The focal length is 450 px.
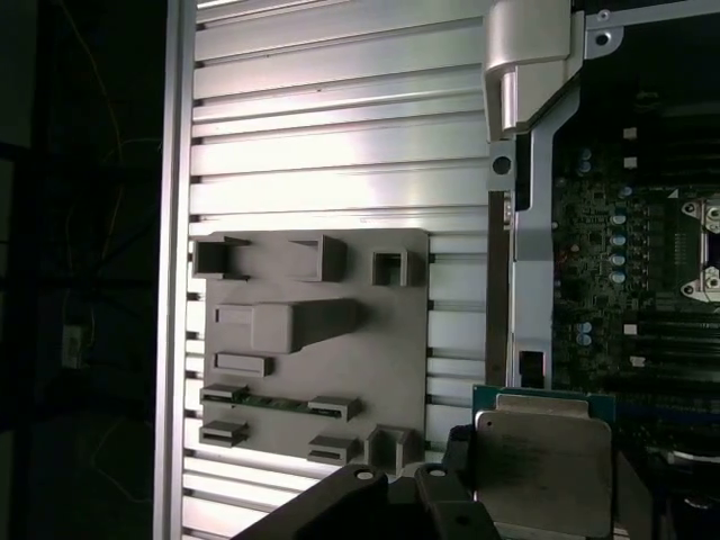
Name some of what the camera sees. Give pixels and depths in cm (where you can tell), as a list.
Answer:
- socket (704, 249)
- cpu (543, 458): 14.8 cm

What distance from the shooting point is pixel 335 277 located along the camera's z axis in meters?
0.362

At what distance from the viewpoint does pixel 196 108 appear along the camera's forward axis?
0.429 metres

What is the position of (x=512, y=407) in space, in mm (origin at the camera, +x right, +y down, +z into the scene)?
(57, 47, 163)

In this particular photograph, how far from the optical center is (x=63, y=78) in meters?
1.582

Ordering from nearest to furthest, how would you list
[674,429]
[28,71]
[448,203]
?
1. [674,429]
2. [448,203]
3. [28,71]

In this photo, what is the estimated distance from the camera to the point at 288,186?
0.395 m

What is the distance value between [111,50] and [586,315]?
178.2 cm

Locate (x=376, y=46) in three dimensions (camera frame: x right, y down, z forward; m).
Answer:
(0.015, -0.195, 0.372)

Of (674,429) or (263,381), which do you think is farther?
(263,381)

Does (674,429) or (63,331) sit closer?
(674,429)

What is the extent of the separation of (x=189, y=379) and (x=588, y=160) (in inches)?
15.03

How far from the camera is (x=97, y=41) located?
1.543 metres

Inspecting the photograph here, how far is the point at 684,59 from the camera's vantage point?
210 mm

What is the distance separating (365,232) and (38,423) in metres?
1.785

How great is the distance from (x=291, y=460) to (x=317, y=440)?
0.134 ft

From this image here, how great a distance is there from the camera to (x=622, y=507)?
13.3cm

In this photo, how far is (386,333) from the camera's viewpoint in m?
0.359
